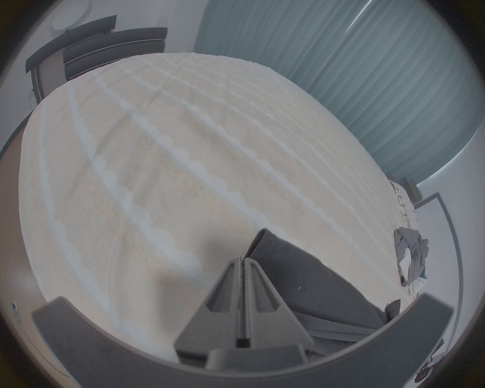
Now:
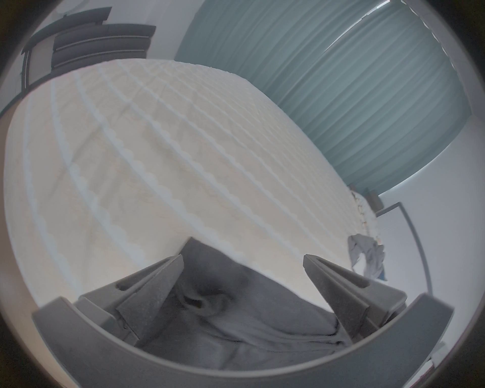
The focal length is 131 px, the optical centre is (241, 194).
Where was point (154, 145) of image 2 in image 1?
[196, 129]
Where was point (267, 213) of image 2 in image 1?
[327, 204]
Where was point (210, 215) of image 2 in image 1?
[273, 209]
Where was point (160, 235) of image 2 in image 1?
[218, 238]
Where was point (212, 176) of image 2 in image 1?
[268, 163]
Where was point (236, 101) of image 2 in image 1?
[268, 87]
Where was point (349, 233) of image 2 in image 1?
[394, 226]
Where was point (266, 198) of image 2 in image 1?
[324, 188]
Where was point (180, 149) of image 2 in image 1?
[227, 134]
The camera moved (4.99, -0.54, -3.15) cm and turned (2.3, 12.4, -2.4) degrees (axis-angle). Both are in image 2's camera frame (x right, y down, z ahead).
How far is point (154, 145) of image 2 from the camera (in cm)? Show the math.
Match in image 1: (196, 129)
Lens distortion: too large to triangulate
Depth by eye ≈ 18.5 cm
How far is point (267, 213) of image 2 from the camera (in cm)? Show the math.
Match in image 1: (327, 204)
Lens distortion: too large to triangulate
Depth by eye ≈ 25.8 cm
